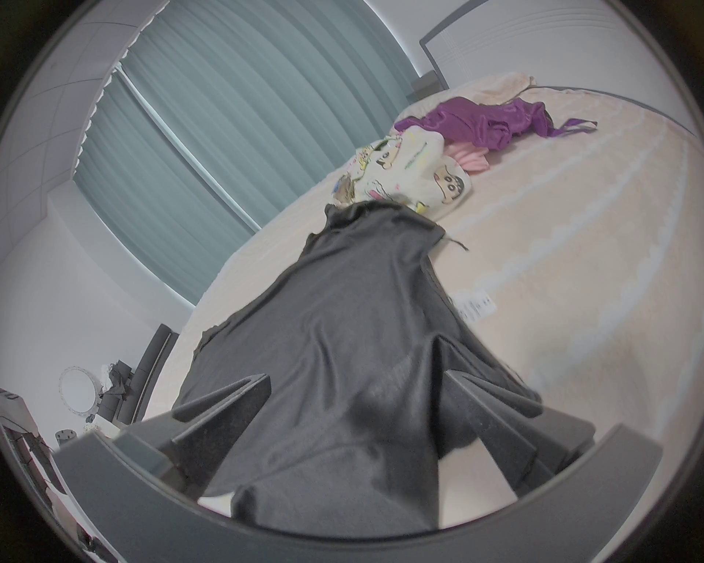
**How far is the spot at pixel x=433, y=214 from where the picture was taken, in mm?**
208 mm

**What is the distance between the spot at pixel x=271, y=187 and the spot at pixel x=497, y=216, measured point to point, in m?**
1.618 m

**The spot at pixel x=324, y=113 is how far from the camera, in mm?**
1078 mm

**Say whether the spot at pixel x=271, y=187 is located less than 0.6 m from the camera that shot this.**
No

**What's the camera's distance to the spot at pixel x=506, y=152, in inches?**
8.5 in

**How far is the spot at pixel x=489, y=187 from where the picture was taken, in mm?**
193 mm

